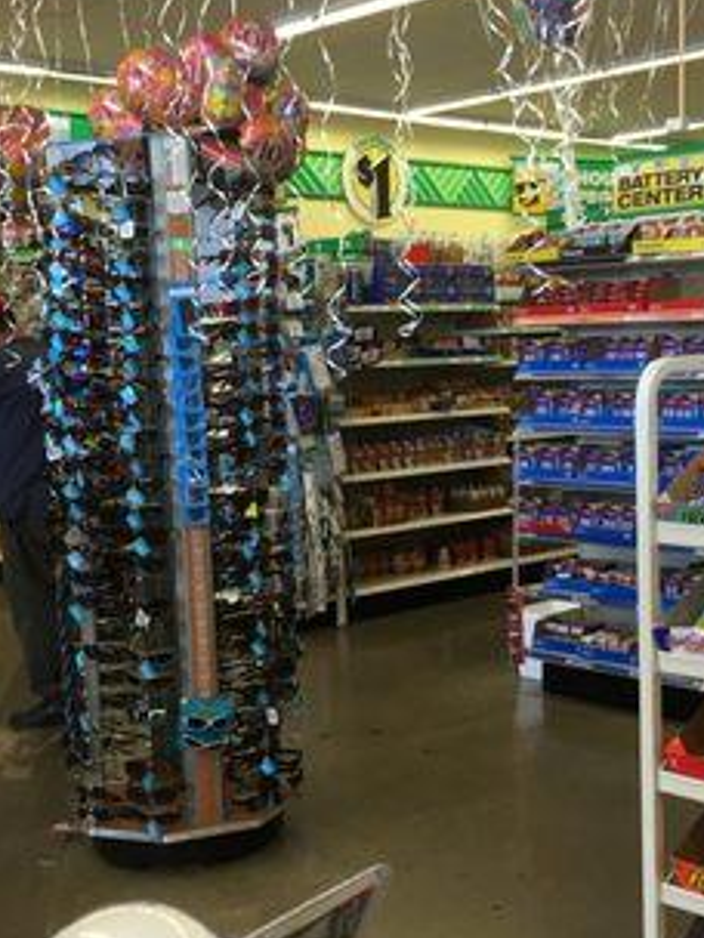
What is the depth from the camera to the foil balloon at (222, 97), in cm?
379.7
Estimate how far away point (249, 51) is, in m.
3.891
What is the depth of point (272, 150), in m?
3.823
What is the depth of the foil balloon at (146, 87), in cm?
387.9
